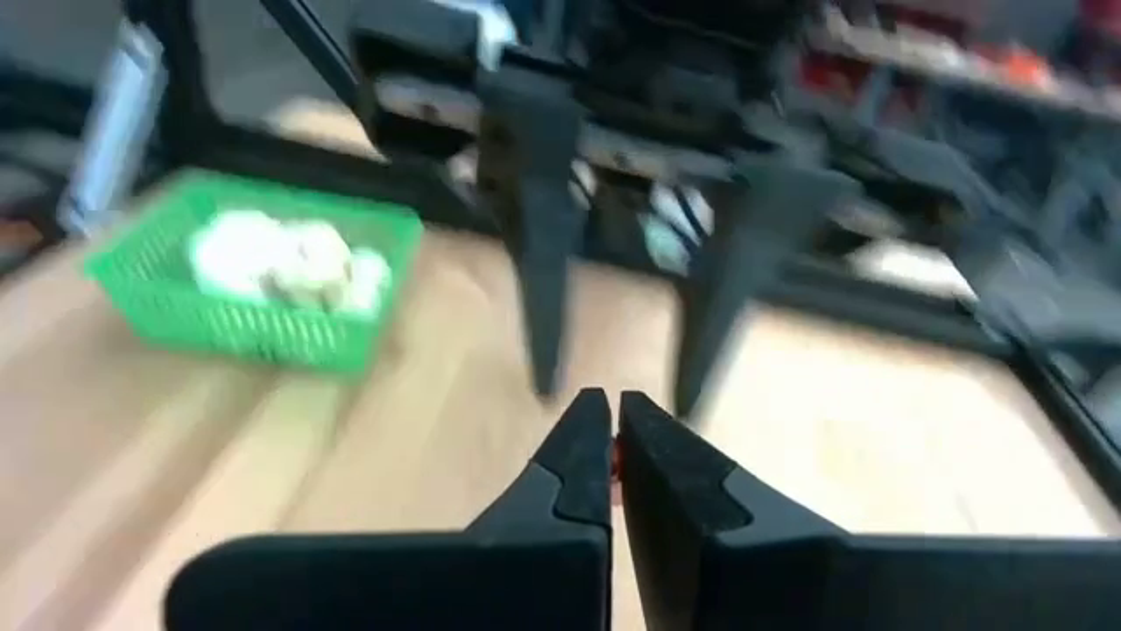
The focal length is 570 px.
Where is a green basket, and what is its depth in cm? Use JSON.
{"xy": [193, 321], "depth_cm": 30.1}
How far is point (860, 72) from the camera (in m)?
2.98
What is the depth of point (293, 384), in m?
0.33
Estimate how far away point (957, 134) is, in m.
2.98
